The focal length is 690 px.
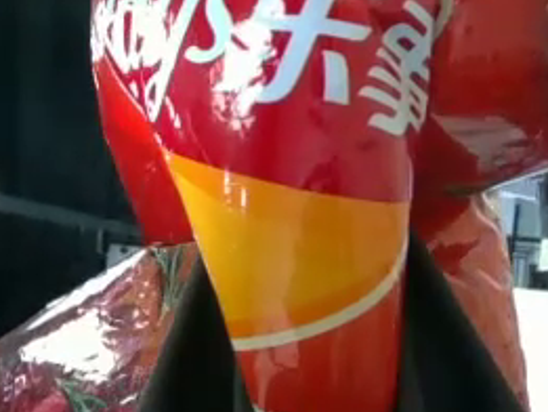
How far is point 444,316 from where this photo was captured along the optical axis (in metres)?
0.089

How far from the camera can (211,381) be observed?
0.273 feet

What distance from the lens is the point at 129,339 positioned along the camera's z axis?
0.369ft

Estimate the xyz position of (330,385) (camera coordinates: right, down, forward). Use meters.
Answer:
(0.006, 0.020, 0.076)

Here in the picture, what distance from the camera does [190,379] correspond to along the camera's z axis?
8.3cm

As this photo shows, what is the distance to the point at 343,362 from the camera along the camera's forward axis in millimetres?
76

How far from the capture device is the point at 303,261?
0.248ft

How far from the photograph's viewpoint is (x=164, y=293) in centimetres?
11.5

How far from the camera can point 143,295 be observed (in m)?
0.117

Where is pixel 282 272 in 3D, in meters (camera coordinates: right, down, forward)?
(0.001, 0.007, 0.076)

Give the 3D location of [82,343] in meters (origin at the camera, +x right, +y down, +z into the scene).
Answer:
(-0.033, 0.024, 0.117)

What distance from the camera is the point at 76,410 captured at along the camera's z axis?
11.1 cm
